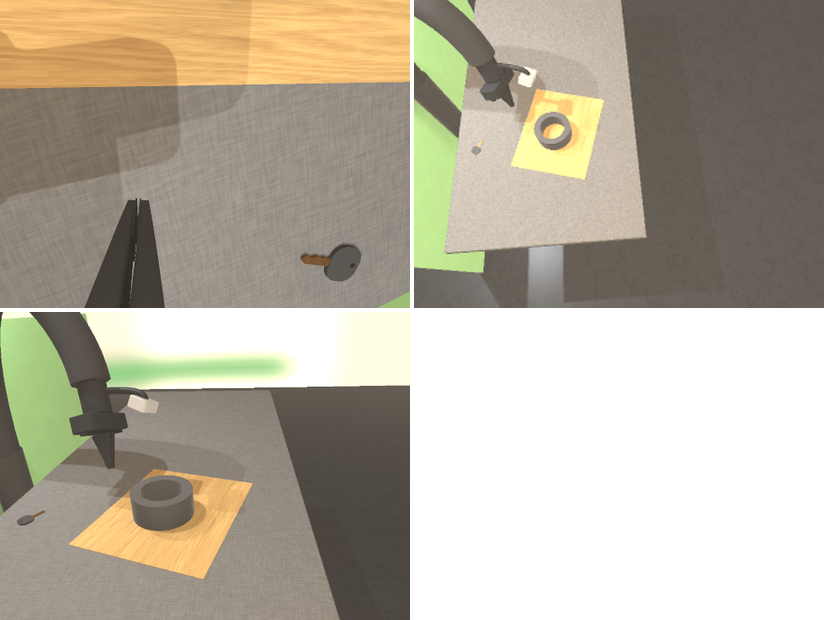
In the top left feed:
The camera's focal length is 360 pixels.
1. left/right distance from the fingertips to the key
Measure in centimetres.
right: 12 centimetres
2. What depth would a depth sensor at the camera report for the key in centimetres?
24 centimetres
